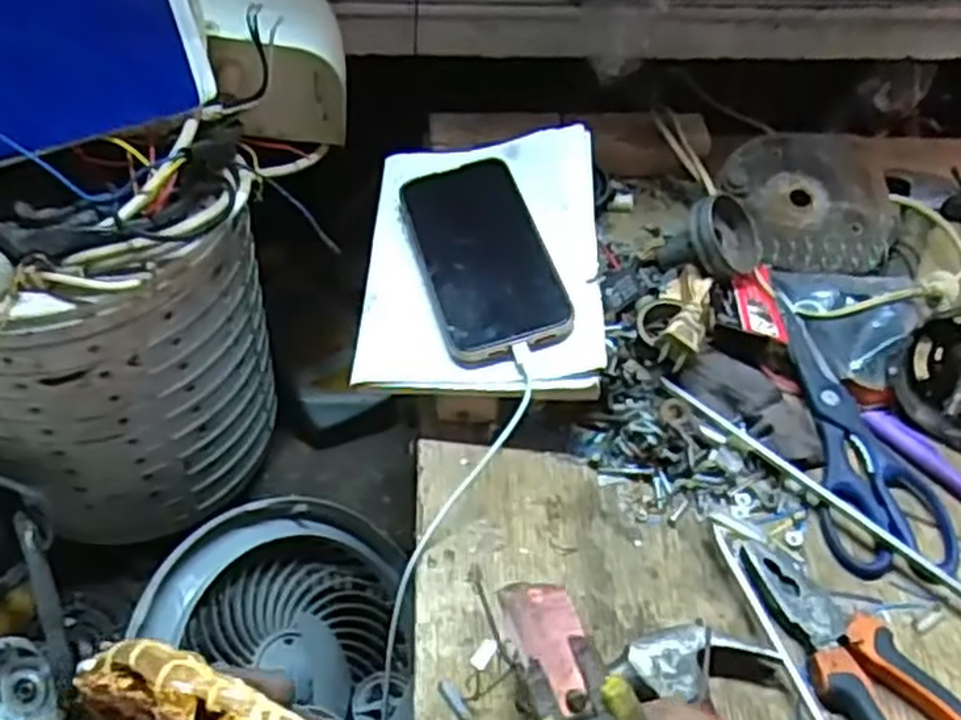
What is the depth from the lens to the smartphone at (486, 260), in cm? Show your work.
Edges: (447, 170), (508, 352)
Physical span parallel to the image plane: about 12.5 cm
Apparent span = sqrt((508 - 447)^2 + (352 - 170)^2) = 192 px
Focal length: about 870 px
Depth = focal length * physical span / apparent span = 870 * 12.5 / 192 = 56.6 cm
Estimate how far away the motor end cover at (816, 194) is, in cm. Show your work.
Edges: (721, 190), (887, 190)
Physical span parallel to the image plane: about 12.6 cm
Apparent span = 887 - 721 = 166 px
Depth = focal length * physical span / apparent span = 870 * 12.6 / 166 = 66.0 cm
